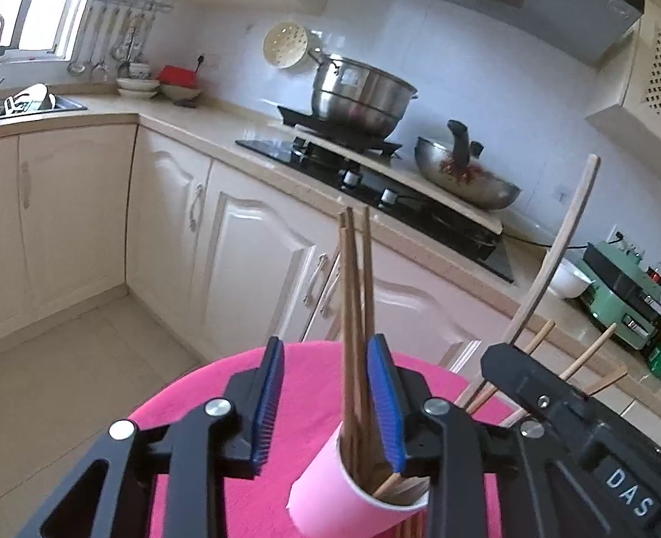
<question>Which is at less depth: the surface at 424,243 or the surface at 232,312?</question>
<answer>surface at 424,243</answer>
<question>What's the distance to the surface at 451,116 from the camera position? Use cm.</question>
<answer>97.6</answer>
<question>what depth is the surface at 318,180 at
Use cm.</question>
<answer>71.7</answer>
